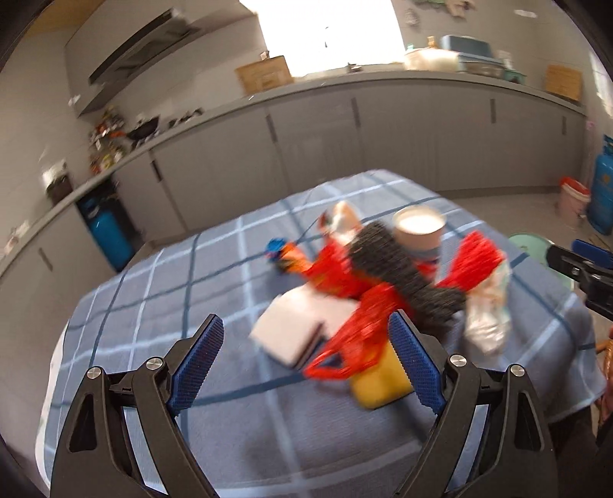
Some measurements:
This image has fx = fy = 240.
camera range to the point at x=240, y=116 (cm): 105.0
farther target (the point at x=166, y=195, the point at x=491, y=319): point at x=166, y=195
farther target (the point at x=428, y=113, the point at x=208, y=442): point at x=428, y=113
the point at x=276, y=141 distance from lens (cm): 113.0
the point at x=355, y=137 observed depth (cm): 107.8
